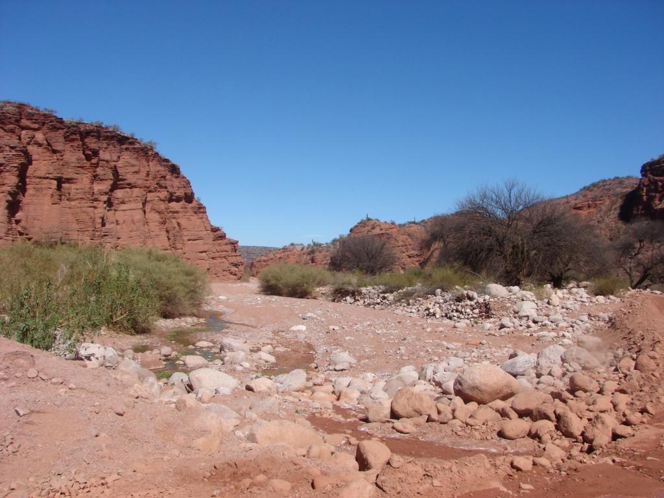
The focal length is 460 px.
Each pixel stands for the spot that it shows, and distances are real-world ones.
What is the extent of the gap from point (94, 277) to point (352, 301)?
13.3 metres

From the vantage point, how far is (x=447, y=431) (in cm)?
559

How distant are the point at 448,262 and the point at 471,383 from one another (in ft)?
53.3

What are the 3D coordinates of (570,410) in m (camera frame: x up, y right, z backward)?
(-1.82, 2.69, -5.25)

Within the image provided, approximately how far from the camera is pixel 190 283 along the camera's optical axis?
17.1 metres

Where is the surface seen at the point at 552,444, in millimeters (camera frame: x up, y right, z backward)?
(-1971, 2219, -4680)

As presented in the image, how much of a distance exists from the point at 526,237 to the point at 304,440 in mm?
16727

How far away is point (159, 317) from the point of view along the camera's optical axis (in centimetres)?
1477

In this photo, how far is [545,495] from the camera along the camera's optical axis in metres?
3.82

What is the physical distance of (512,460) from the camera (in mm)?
4375

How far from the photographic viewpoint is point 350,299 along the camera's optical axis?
77.3 feet

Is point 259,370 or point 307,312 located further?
point 307,312

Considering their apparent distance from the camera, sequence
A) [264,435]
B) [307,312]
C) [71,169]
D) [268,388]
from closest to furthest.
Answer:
[264,435] → [268,388] → [307,312] → [71,169]

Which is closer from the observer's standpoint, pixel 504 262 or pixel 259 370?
pixel 259 370

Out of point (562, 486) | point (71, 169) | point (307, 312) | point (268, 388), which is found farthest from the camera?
point (71, 169)

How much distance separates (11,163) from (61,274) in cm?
1578

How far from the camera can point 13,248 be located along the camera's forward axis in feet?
49.8

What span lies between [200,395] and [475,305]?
10366 mm

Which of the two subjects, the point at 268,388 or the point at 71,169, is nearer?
the point at 268,388

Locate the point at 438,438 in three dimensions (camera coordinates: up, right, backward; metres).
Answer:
(-2.23, 1.25, -5.46)

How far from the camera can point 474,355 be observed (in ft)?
32.1

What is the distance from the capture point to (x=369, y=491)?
3.67m

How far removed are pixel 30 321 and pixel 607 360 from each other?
29.6ft
